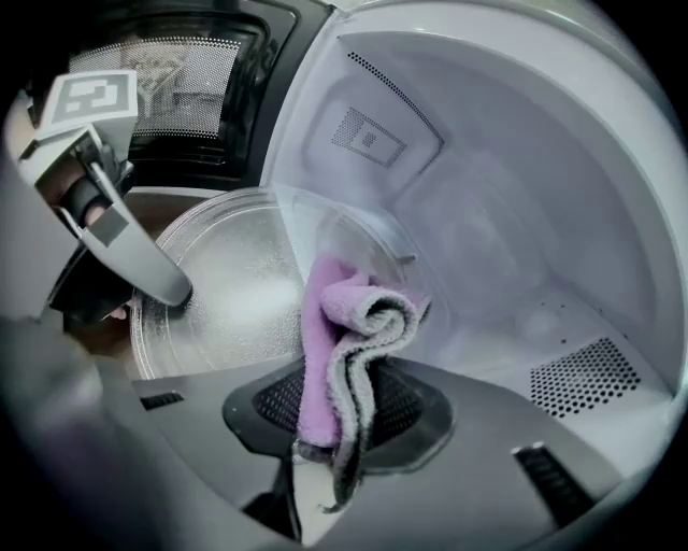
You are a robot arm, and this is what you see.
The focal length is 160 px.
Prompt: Am I right that the spot at (x=200, y=234) is closer to the camera than the spot at (x=393, y=276), or not? Return JSON.
Response: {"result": true}

Prompt: Depth of the spot at (x=476, y=351) from the viewer? Measure in m. Return JSON.
Response: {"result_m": 0.129}

Prompt: Camera-to-plate located at (x=231, y=292) range? Measure in m. Return JSON.
Response: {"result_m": 0.114}

Prompt: Quick one: depth of the spot at (x=366, y=160)? Measure in m. Return JSON.
Response: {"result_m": 0.238}

Prompt: How far are the plate located at (x=231, y=292) and the spot at (x=396, y=145) from each other? Measure in m. Return JSON.
Response: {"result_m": 0.314}

Prompt: For this image, determine the depth of the spot at (x=396, y=145). Measure in m. Return JSON.
Response: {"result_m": 0.229}

